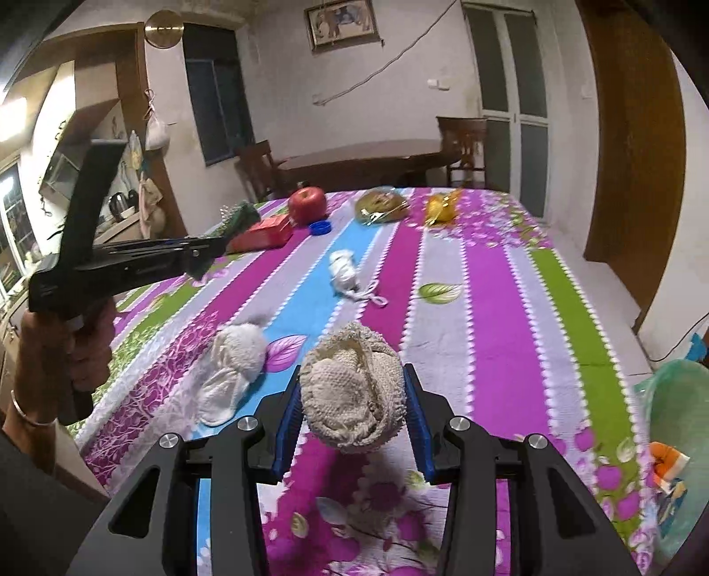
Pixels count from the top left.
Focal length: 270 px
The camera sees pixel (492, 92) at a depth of 1.58 meters.
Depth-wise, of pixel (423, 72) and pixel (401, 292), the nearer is pixel (401, 292).
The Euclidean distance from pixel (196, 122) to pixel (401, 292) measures 2.02 meters.
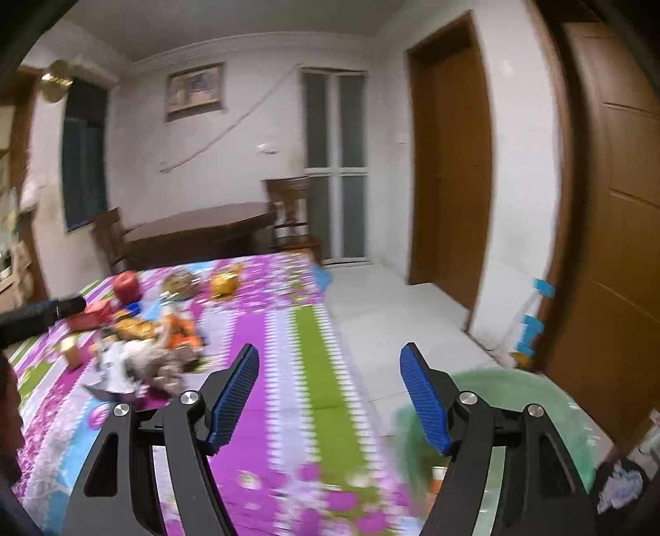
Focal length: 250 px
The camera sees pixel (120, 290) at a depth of 0.40 meters.
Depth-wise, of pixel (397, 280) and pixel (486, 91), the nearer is pixel (486, 91).
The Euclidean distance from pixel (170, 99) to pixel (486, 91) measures 2.71 meters.
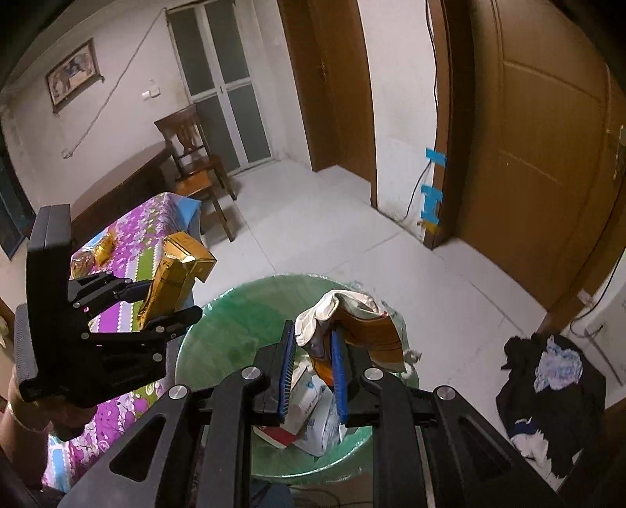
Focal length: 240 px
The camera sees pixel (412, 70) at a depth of 0.73 meters.
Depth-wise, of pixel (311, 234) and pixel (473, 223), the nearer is pixel (473, 223).
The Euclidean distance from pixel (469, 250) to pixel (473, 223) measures 0.17 meters.
